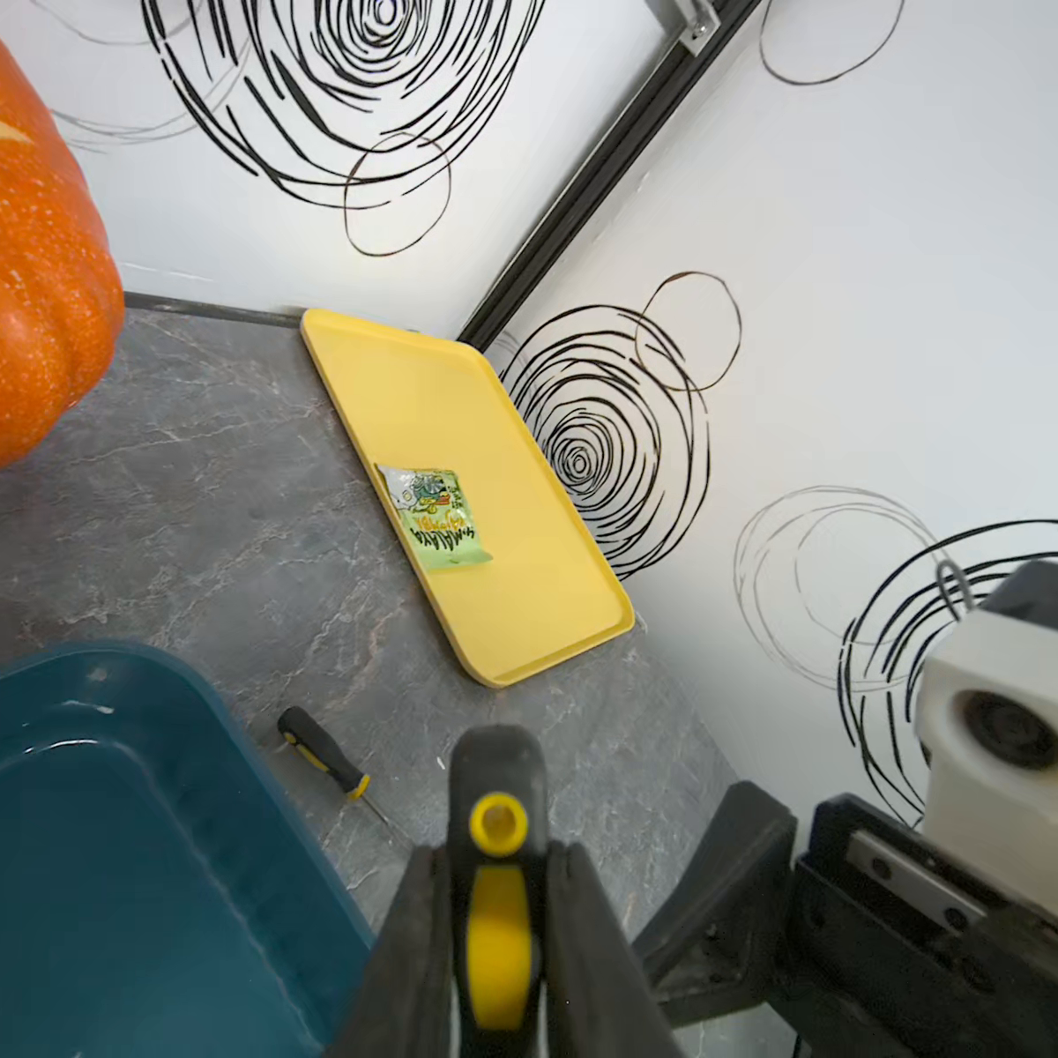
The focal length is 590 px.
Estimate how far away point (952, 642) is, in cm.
13.2
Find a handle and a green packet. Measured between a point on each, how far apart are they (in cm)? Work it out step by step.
Handle: pixel (299, 729), depth ≈ 33.1 cm
Green packet: pixel (428, 497), depth ≈ 52.6 cm
Difference in the image plane ≈ 14.2 cm
Depth difference = 52.6 - 33.1 = 19.5 cm
Total distance = √(difference in the image plane² + depth difference²) = √(14.2² + 19.5²) = 24.1 cm
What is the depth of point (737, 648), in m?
0.672
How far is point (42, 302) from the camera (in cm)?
25.5
